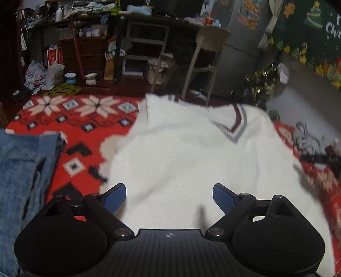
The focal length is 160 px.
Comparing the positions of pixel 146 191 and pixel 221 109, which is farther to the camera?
pixel 221 109

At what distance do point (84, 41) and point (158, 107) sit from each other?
152.9cm

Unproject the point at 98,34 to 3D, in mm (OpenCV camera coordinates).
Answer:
(-707, -1130, 1156)

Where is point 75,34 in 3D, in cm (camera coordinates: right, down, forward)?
(-94.7, -114.1, 106.2)

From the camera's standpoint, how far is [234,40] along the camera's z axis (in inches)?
47.44

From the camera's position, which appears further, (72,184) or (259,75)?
(259,75)

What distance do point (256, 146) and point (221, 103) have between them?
1.451m

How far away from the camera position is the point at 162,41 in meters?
1.460

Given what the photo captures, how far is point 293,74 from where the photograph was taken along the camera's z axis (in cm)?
102.1

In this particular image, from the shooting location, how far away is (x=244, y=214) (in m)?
0.074

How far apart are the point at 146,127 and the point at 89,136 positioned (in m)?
0.097

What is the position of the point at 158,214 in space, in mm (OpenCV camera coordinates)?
(-13, 74, 167)

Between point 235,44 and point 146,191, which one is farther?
point 235,44

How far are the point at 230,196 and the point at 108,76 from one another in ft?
5.587

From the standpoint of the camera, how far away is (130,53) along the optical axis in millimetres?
1507

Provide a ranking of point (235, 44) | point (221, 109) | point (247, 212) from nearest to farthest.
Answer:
point (247, 212) < point (221, 109) < point (235, 44)

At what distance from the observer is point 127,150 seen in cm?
20.6

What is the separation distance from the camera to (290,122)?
44.81 inches

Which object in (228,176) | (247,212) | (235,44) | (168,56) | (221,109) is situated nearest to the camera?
(247,212)

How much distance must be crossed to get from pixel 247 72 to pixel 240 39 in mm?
411

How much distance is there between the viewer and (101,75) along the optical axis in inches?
56.63

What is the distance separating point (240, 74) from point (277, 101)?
0.510 metres

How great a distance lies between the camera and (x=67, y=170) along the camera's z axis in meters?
0.182
